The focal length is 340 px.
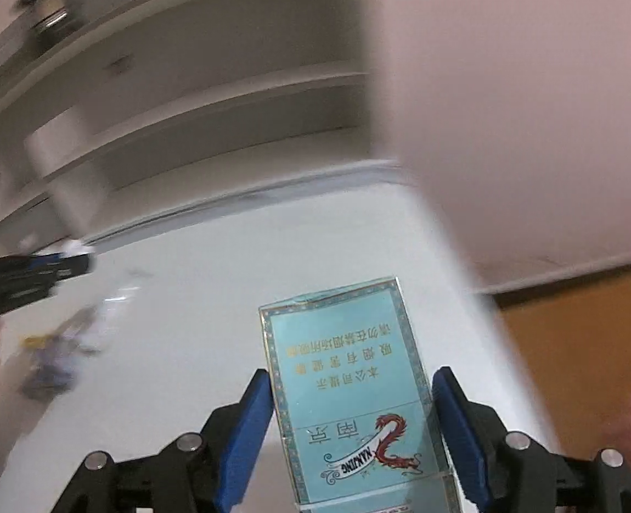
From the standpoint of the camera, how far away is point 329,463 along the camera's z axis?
9.7cm

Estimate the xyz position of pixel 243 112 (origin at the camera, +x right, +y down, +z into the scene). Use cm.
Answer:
(-12.4, -24.2, 52.2)

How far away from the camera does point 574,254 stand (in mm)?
853

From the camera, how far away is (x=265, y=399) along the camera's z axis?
105 mm

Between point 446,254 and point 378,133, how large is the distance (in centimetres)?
21.7

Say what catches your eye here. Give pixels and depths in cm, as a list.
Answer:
- pale blue cigarette pack (361, 418): 10.2 cm

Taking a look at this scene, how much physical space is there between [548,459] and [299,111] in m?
0.564

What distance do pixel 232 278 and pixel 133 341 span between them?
4.48 inches

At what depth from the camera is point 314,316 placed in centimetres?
12.0

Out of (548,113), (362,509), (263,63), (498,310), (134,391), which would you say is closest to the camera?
(362,509)

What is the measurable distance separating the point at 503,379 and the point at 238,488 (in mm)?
187

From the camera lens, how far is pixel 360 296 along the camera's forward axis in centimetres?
12.2

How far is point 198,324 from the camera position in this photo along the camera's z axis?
0.274m

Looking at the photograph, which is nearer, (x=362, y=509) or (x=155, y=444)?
(x=362, y=509)

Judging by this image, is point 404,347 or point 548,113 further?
point 548,113

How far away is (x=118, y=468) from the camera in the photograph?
65 mm

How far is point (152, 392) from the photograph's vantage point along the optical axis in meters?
0.229

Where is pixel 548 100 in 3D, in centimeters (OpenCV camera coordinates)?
(48.6, -35.9, 54.4)
